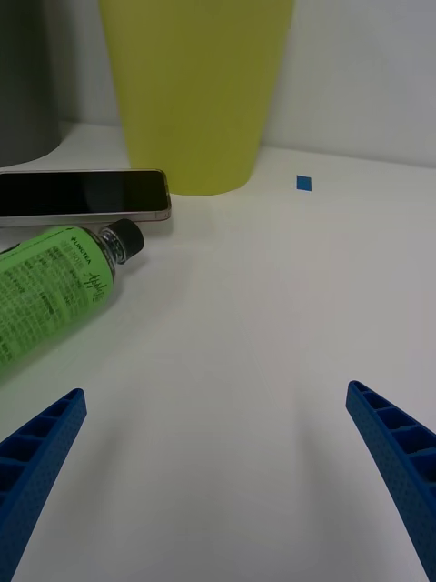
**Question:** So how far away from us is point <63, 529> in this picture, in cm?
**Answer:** approximately 17.4 centimeters

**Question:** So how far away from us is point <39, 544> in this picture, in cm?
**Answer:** approximately 16.9 centimeters

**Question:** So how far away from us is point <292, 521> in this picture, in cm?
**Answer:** approximately 18.4 centimeters

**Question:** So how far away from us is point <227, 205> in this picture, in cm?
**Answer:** approximately 40.0 centimeters

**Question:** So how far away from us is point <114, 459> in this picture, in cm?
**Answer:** approximately 19.9 centimeters

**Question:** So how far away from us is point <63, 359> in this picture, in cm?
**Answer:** approximately 24.2 centimeters

